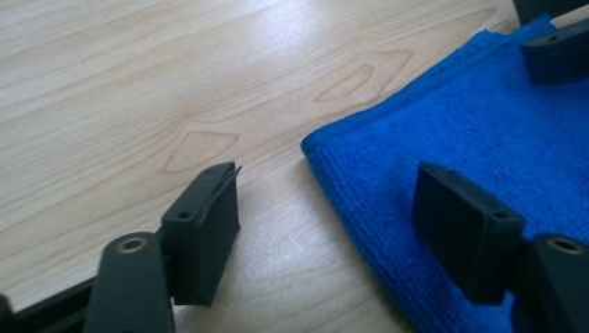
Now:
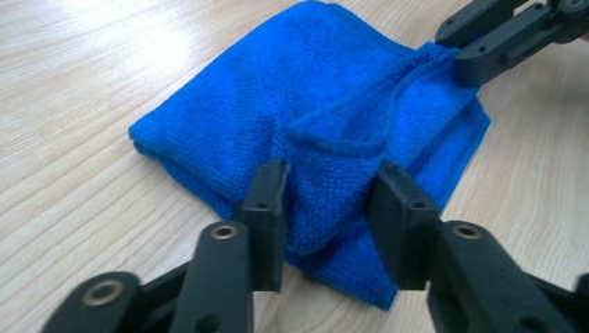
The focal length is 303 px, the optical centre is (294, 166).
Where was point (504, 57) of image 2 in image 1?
moved
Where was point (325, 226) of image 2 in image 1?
moved
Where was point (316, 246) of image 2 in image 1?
moved
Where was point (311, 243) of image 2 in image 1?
moved
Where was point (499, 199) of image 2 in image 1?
out of view
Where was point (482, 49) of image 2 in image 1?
moved
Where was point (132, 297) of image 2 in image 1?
on the gripper
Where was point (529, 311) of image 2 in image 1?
on the gripper
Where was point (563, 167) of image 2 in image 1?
out of view
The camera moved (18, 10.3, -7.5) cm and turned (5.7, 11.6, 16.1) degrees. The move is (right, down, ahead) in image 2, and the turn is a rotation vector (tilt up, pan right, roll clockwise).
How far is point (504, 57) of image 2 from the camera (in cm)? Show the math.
In image 1: it moved, so can't triangulate
Depth by eye ≈ 13.8 cm
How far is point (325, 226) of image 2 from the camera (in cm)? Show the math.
In image 1: it moved, so can't triangulate
Depth by eye ≈ 9.1 cm
